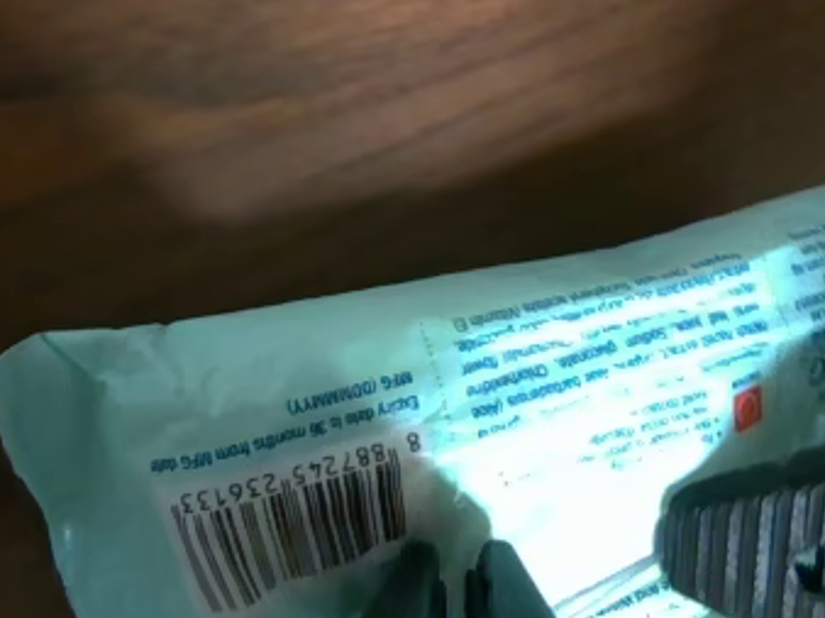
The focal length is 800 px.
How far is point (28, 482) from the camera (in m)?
0.08
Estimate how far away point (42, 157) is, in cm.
8.2
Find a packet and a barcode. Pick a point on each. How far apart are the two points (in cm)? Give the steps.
Packet: at (452, 411), depth ≈ 8.9 cm
Barcode: at (274, 526), depth ≈ 8.2 cm
Offset across the image ≈ 2.2 cm
Depth offset = 8.9 - 8.2 = 0.7 cm
Distance = √(offset across the image² + depth offset²) = √(2.2² + 0.7²) = 2.3 cm
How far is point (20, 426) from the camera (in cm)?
7.9
